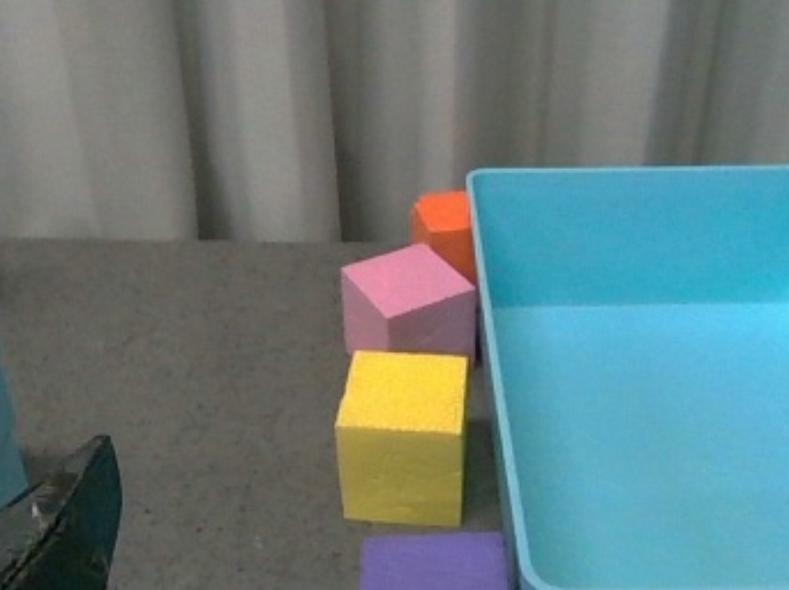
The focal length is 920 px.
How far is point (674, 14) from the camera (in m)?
0.631
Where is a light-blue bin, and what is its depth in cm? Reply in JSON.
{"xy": [711, 337], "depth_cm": 59.5}
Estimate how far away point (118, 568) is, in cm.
44.1
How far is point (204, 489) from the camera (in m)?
0.484
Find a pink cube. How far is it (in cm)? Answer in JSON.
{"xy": [409, 303], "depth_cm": 52.3}
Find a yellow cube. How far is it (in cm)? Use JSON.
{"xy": [397, 427], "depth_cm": 42.7}
